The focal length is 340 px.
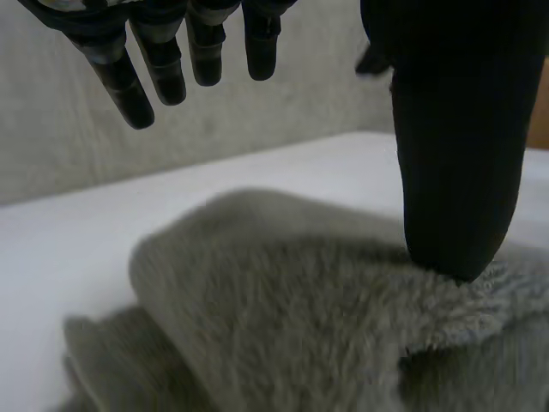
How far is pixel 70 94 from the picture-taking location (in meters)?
0.514

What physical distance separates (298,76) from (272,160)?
0.229 m

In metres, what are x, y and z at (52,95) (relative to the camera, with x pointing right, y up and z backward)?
(-0.334, 0.170, -0.501)

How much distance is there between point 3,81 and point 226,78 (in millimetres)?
348

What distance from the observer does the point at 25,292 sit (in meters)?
0.312

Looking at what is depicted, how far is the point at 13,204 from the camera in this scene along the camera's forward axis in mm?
505

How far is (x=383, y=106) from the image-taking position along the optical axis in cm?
95.5

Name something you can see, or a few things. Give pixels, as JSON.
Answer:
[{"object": "towel", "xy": [275, 318]}]

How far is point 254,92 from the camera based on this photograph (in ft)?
2.297

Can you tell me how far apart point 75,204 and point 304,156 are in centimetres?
41.0

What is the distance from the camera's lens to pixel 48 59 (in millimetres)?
487

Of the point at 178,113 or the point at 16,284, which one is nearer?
the point at 16,284

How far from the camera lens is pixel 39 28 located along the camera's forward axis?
47.3cm

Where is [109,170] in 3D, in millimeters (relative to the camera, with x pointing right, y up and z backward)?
(-284, 66, -574)

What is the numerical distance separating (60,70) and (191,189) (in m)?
0.261

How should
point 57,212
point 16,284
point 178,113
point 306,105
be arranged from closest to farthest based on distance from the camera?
point 16,284 → point 57,212 → point 178,113 → point 306,105

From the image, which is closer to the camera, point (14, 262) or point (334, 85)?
point (14, 262)

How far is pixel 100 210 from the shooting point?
18.58 inches
